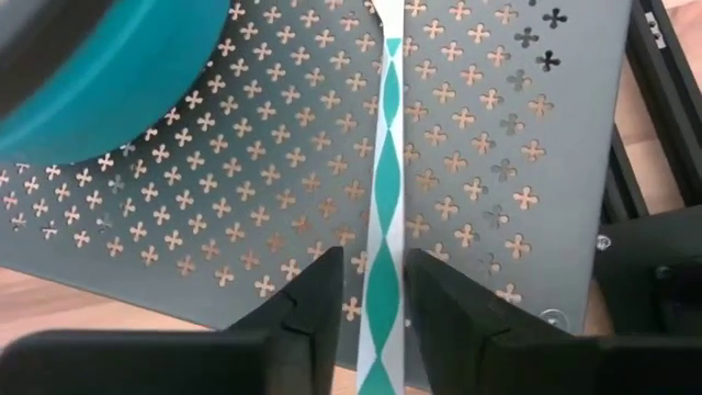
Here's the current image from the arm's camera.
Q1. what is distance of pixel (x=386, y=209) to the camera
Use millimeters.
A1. 118

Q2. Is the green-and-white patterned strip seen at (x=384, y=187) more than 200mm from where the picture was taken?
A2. no

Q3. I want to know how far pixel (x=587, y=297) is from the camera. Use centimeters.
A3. 11.2

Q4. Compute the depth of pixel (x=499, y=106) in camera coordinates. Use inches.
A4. 4.8

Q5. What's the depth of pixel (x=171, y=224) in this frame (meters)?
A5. 0.139

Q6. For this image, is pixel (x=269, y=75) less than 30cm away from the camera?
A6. yes

